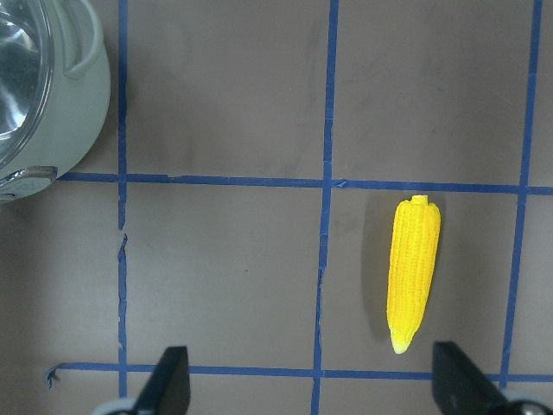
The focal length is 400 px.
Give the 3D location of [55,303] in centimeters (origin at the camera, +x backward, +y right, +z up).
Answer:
(-49.5, -27.5, -11.8)

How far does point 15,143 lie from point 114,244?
17.4 cm

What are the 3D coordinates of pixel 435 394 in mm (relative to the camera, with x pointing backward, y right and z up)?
(-144, 57, -67)

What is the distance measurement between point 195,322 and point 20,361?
0.229m

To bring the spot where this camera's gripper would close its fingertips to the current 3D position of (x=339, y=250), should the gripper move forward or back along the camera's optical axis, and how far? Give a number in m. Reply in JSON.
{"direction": "forward", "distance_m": 0.328}

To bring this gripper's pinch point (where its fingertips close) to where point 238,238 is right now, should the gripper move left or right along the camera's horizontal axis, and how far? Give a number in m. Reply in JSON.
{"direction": "left", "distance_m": 0.060}

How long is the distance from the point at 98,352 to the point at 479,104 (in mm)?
552

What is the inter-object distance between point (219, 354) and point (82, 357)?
0.172 m

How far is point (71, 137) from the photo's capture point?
39.5 cm

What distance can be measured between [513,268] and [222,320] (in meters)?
0.365

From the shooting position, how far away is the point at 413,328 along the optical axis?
46.2cm

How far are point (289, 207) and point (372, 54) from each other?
0.203 m

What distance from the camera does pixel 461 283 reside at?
494 mm

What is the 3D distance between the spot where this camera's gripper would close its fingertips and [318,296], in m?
0.341

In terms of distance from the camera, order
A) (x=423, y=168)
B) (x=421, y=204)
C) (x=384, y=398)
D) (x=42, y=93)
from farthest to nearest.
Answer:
(x=384, y=398) → (x=423, y=168) → (x=421, y=204) → (x=42, y=93)

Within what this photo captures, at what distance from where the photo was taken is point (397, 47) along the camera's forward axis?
1.513 ft

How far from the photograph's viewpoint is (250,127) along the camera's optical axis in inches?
18.56

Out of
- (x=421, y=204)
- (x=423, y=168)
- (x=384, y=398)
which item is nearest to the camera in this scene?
(x=421, y=204)

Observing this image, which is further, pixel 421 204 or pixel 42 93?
pixel 421 204

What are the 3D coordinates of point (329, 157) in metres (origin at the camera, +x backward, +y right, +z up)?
(-0.476, 0.062, 0.060)

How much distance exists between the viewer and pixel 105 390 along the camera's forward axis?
50.8 cm

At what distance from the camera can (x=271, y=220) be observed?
48.4 centimetres

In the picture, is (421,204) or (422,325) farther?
(422,325)

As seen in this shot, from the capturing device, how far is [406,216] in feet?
1.468

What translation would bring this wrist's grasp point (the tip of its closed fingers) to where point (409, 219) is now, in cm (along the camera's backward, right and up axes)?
(-28.5, 13.5, 4.6)

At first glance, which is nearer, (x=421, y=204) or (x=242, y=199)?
(x=421, y=204)

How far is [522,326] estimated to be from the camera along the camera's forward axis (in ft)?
1.643
